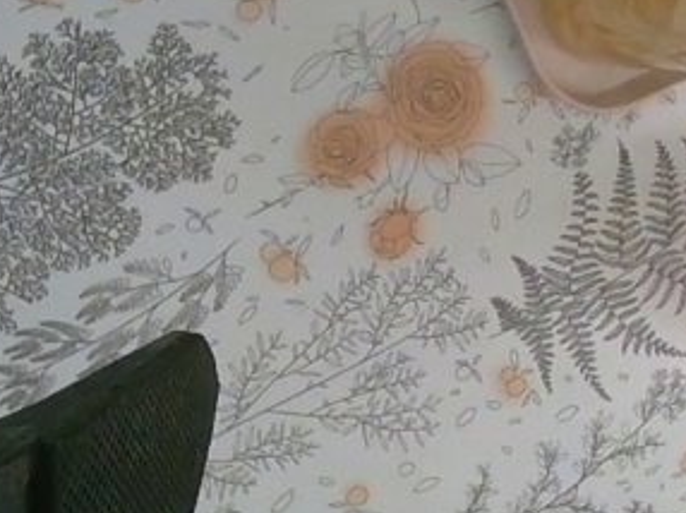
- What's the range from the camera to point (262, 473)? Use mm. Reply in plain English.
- The camera is separated from point (262, 473) by 379 millimetres.
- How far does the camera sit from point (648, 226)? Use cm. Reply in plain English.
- In this image, the depth of point (648, 226) is roughly 39.4 centimetres.
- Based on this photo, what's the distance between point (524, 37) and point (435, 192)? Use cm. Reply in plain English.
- Between point (524, 37) and point (435, 192), the distance is 7.2 centimetres.
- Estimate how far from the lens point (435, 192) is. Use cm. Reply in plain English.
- Relative to the camera, point (435, 192) sits at a depth of 37.8 centimetres.
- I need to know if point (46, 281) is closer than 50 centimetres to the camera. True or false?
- true
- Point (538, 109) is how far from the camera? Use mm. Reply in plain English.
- In camera coordinates, point (538, 109) has a depth of 381 millimetres.
